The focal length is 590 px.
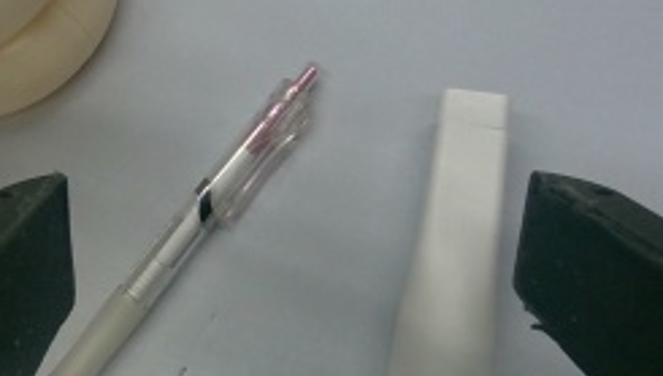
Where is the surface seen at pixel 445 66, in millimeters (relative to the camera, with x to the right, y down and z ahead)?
(36, -40, 200)

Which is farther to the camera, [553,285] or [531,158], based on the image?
[531,158]

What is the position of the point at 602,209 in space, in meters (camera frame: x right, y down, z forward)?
(0.037, 0.003, 0.088)

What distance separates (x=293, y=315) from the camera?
17.2cm

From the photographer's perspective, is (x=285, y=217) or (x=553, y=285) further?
(x=285, y=217)

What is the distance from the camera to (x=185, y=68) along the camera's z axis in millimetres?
206

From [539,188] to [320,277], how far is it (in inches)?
3.55

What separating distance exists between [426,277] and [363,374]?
0.03 m

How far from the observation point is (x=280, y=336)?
169mm

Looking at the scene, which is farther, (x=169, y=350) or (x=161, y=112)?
(x=161, y=112)

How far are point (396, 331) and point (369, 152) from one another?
60 mm

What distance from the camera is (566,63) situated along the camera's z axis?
0.20 m

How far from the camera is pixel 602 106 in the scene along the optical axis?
0.19m

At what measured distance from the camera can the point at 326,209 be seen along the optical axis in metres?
0.18

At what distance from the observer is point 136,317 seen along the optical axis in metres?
0.17

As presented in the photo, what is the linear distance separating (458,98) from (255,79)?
0.07 meters

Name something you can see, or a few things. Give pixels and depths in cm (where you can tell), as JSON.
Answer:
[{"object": "white cap", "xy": [453, 252], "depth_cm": 15.5}, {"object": "clear ballpoint pen", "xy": [196, 233]}]

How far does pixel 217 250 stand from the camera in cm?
18.0
